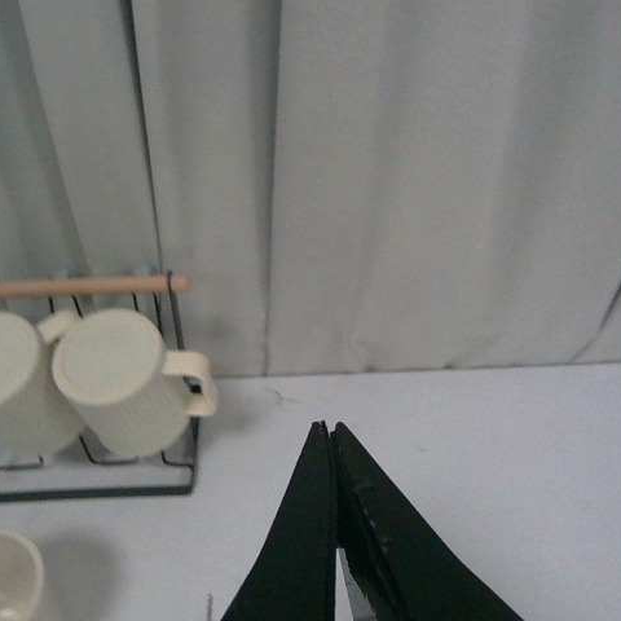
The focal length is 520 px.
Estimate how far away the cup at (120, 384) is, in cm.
35.6
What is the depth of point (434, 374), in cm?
56.6
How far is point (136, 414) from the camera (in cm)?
35.1
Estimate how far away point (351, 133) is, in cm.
39.1
